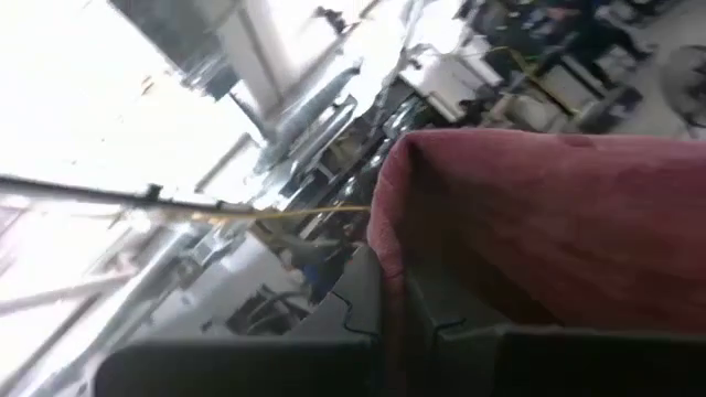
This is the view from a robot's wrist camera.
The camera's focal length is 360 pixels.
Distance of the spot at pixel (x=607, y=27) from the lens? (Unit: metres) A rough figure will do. 3.81
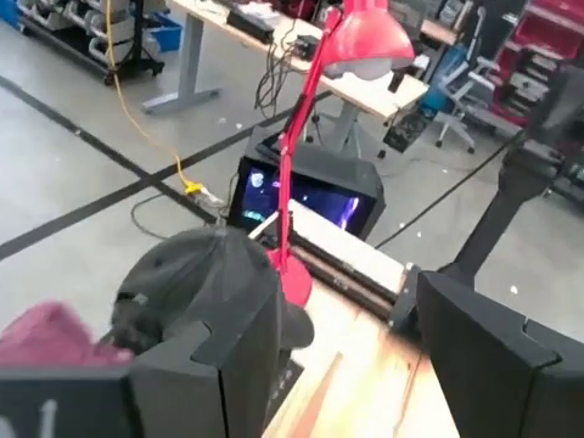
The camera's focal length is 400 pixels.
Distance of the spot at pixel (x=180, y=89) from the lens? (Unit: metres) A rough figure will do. 2.93
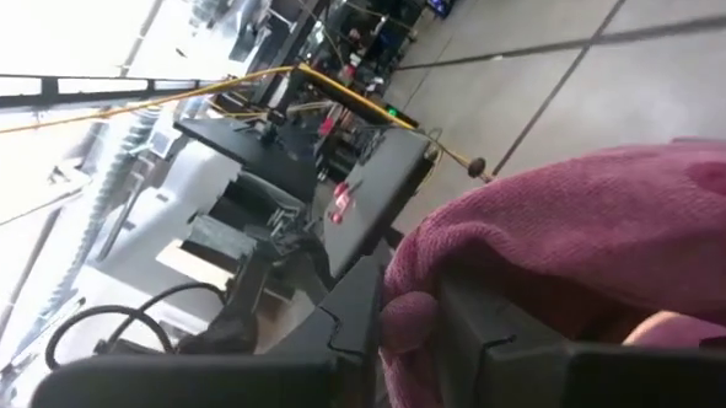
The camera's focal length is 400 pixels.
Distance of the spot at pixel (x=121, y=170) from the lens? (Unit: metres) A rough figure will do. 4.72
